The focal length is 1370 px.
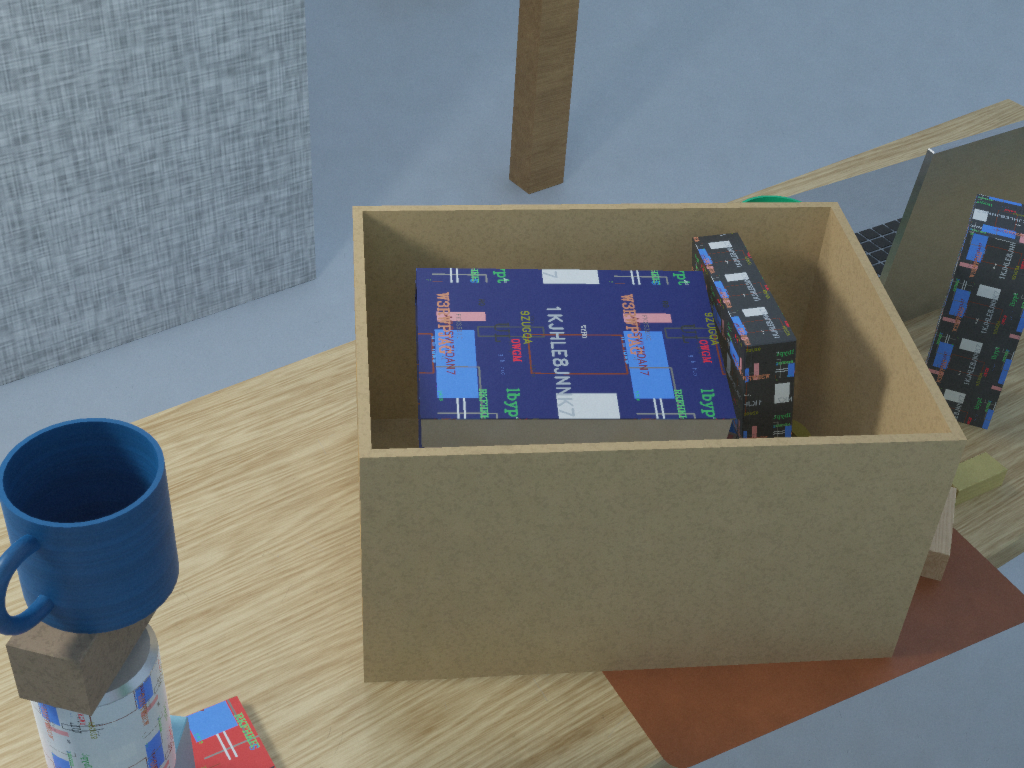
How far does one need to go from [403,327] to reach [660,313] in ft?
0.796

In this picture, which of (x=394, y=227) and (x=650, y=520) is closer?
(x=650, y=520)

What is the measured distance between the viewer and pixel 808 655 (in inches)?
40.73

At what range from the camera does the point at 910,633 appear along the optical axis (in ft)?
3.499

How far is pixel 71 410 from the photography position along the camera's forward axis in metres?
2.302

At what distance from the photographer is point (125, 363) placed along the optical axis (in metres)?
2.407

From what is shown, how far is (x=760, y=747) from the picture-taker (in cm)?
184.3

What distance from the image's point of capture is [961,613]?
3.562 feet

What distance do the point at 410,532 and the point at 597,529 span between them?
12.6 cm

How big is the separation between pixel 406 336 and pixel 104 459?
44.3 centimetres

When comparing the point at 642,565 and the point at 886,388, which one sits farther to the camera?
the point at 886,388

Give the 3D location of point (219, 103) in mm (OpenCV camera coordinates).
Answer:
(-488, -468, 2293)

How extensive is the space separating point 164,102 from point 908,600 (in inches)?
63.56

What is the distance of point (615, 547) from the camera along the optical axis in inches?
36.95

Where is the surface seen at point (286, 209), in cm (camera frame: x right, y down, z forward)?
(-41.0, -31.8, 249.9)

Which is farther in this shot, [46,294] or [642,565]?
[46,294]

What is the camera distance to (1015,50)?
363.4cm

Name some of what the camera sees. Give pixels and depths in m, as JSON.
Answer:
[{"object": "book", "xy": [567, 357], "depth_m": 0.996}, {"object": "mug", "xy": [93, 555], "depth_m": 0.693}]
